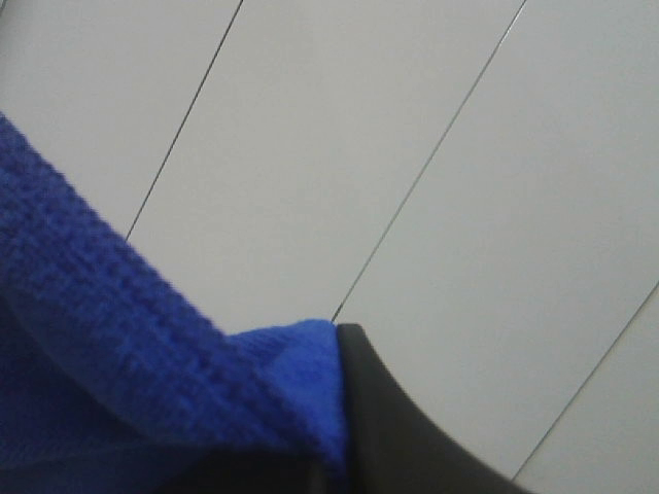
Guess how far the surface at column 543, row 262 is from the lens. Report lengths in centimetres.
~68.7 centimetres.
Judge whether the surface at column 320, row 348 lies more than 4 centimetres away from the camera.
Yes.
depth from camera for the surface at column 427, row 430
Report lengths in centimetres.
~7.5 centimetres.
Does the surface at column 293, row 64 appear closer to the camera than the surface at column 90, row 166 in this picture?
Yes.
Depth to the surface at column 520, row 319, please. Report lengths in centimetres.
~70.7 centimetres.
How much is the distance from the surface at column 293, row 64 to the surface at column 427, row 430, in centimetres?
~70.6 centimetres.
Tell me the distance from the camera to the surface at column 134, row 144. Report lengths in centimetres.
~82.3 centimetres.
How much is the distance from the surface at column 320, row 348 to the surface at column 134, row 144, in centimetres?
~79.9 centimetres.
